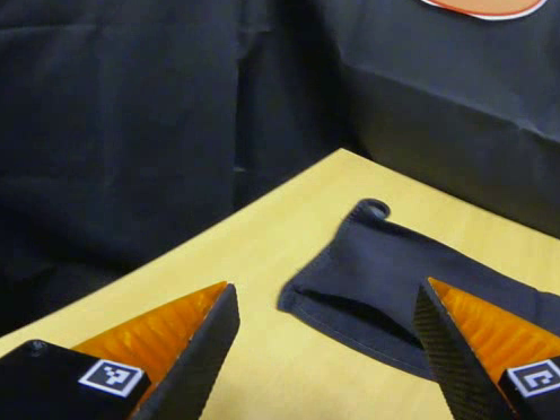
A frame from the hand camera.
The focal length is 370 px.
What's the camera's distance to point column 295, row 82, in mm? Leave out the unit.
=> 685
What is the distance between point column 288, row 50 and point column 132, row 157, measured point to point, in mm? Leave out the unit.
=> 404
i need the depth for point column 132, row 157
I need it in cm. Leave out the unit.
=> 70.4
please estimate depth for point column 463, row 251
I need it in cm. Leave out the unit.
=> 47.7
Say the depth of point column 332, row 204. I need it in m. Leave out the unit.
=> 0.539
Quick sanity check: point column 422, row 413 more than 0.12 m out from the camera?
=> Yes.
